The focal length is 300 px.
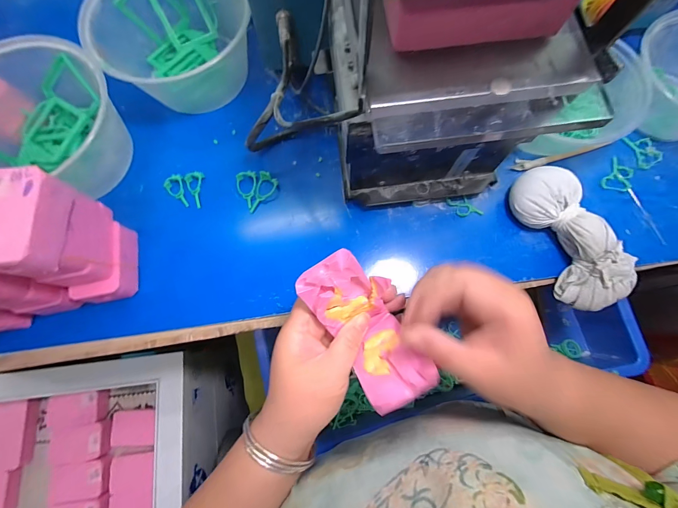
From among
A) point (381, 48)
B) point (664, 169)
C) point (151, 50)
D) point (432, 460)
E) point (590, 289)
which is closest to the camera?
point (381, 48)

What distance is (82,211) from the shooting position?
257mm

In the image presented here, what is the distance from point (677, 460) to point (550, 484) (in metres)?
0.122

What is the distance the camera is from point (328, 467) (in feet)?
0.782

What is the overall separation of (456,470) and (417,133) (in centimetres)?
21.5

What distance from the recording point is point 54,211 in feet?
0.747

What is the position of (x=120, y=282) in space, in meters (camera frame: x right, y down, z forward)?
(-0.205, 0.027, 0.284)

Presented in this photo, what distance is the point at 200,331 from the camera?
298 mm

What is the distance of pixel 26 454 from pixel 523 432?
0.644m

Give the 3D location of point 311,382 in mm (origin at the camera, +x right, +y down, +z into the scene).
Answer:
(-19, 88, 206)

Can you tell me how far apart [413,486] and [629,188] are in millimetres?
359

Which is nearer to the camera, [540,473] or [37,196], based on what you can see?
[540,473]

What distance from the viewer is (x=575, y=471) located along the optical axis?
18.8cm

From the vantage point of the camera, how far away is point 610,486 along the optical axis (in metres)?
0.176

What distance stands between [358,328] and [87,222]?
0.814ft

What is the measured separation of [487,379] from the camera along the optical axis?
0.588 ft

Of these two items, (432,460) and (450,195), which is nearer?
(432,460)

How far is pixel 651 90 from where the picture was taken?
27.8cm

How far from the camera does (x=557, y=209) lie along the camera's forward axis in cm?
28.5

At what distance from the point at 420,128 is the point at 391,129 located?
0.016 meters

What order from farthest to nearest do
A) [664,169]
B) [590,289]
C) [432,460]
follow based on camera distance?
1. [664,169]
2. [590,289]
3. [432,460]

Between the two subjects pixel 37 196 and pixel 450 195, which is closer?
pixel 37 196

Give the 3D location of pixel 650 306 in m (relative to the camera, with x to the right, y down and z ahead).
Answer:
(0.874, 0.147, 0.849)
